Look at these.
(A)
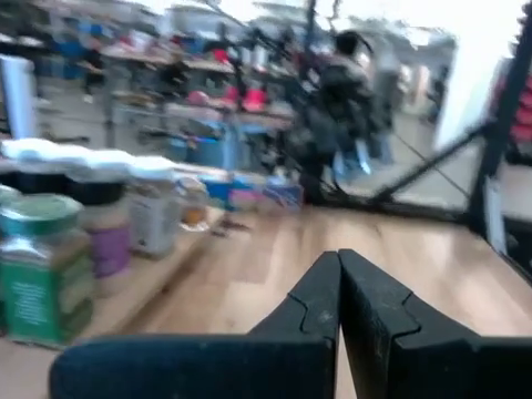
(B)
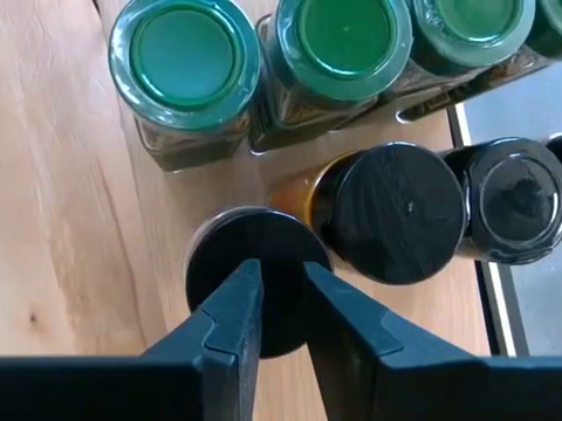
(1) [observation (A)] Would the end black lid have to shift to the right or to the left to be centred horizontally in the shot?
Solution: Right
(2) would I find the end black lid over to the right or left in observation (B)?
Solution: Right
